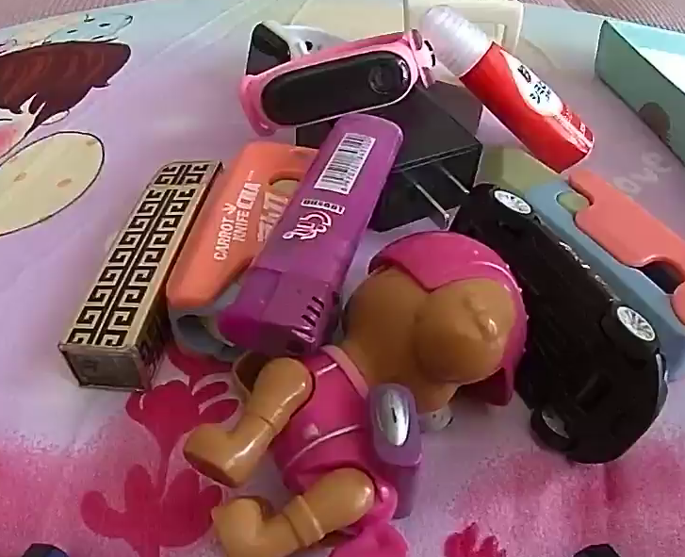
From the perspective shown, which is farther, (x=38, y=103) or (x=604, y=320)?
(x=38, y=103)

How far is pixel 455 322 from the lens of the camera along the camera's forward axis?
0.10 m

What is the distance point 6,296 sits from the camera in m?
0.15

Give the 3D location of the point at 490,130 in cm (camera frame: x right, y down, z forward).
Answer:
(5.9, -6.1, 22.2)

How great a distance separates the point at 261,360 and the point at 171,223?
0.193 ft

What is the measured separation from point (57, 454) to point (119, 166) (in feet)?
0.40

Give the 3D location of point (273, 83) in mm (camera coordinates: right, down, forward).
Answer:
(-20, -59, 165)

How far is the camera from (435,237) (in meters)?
0.12

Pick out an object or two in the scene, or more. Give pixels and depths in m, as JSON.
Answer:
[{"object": "purple gadget", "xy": [309, 236], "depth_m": 0.123}, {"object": "gold patterned box", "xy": [135, 275], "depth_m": 0.136}, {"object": "red bottle", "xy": [518, 91], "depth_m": 0.187}, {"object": "orange carrot knife", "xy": [224, 228], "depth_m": 0.139}, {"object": "black toy car", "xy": [578, 330], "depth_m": 0.113}, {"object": "pink wristband", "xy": [329, 76], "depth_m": 0.164}]

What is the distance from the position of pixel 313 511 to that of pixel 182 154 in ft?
0.51

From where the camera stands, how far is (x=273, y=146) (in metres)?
0.17

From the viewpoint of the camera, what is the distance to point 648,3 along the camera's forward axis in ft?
1.62

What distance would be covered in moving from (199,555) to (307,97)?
0.13 meters

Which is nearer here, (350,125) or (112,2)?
(350,125)

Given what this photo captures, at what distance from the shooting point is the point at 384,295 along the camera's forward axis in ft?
0.35

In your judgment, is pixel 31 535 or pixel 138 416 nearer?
pixel 31 535

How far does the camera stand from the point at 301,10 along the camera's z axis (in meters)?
0.32

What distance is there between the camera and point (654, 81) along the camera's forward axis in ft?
0.72
